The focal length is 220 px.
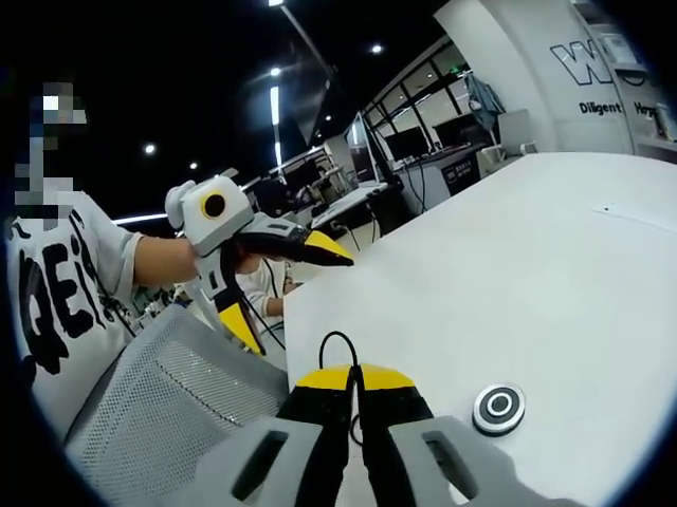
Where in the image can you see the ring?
(339, 342)

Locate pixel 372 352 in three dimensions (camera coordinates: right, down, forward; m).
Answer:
(0.028, 0.111, 0.252)

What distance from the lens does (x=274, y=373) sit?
0.283m

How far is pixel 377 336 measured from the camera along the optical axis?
0.275 m

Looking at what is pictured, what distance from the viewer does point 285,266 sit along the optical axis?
3.505 feet

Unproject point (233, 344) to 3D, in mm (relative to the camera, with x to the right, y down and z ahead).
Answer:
(-166, 121, 273)

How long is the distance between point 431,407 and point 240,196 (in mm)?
272

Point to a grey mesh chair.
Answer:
(181, 401)

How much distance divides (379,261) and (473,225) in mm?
217

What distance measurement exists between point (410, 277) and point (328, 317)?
0.506ft

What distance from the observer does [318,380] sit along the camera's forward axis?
8.3cm

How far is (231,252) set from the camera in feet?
0.732

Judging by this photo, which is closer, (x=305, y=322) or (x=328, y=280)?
(x=305, y=322)

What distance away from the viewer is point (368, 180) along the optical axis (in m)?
0.729

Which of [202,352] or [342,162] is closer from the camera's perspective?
[202,352]

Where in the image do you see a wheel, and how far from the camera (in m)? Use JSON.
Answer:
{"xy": [497, 406], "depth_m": 0.107}

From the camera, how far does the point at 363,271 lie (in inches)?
18.43

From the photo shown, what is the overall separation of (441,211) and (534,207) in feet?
0.872

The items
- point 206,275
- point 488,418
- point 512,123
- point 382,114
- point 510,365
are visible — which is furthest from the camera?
point 382,114

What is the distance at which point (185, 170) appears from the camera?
10.593ft
